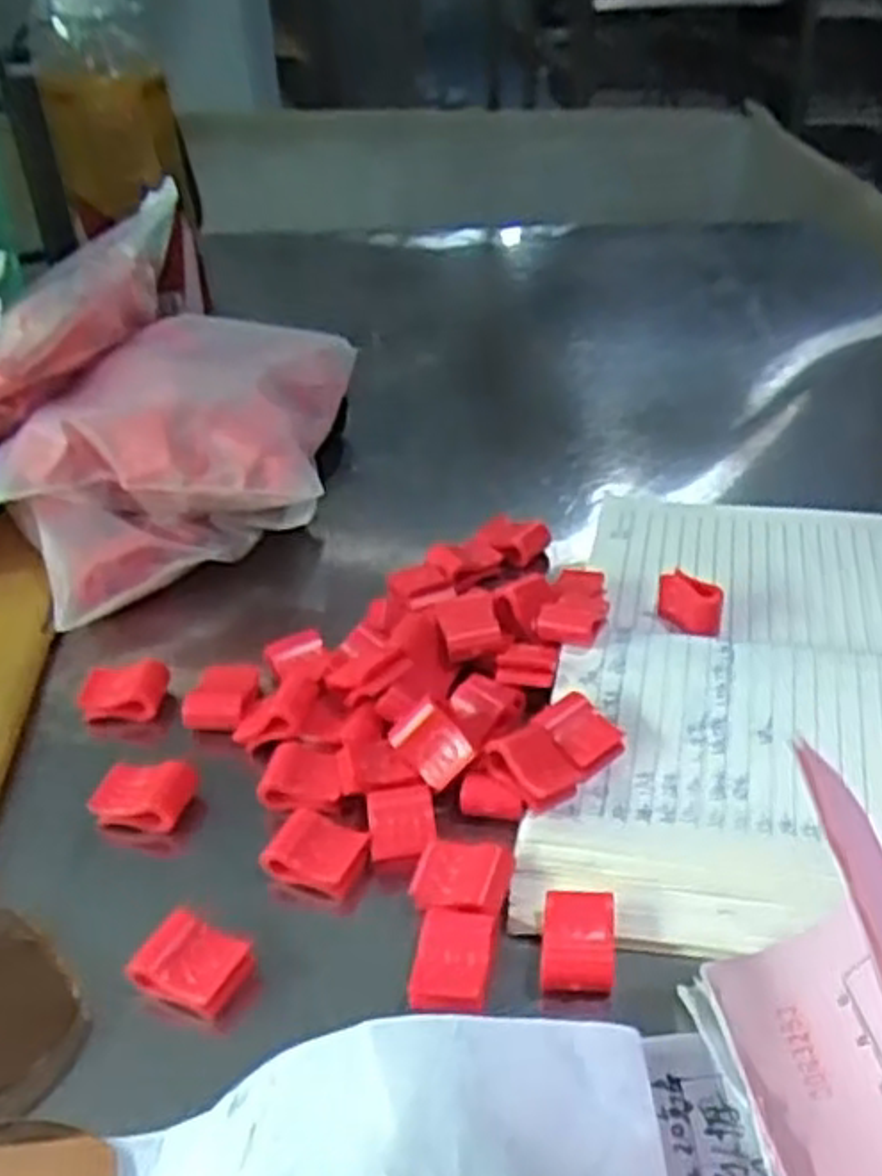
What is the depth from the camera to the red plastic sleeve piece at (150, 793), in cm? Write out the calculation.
Edge pixels: (91, 797), (195, 797)
True size across the line of sight ≈ 3.3 cm
Size in pixels = 195 − 91 = 104 px
Focal length ≈ 1100 px
Distance from the camera = focal length × true size ÷ size in pixels = 1100 × 3.3 ÷ 104 = 34.9 cm
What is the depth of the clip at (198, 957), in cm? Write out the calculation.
Edge pixels: (144, 941), (238, 991)
True size across the line of sight ≈ 2.9 cm
Size in pixels = √((238 − 144)² + (991 − 941)²) = 106 px
Distance from the camera = focal length × true size ÷ size in pixels = 1100 × 2.9 ÷ 106 = 30.1 cm
